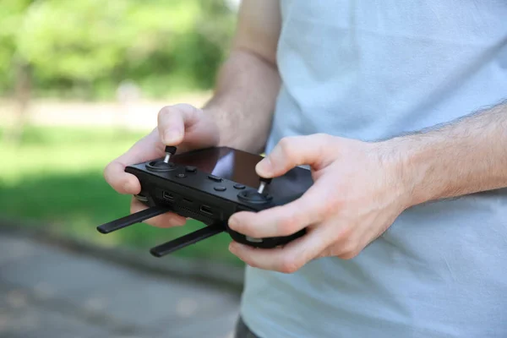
Quick question, how long is the black drone controller at pixel 210,193 (centimetres)?
Around 18.0 centimetres
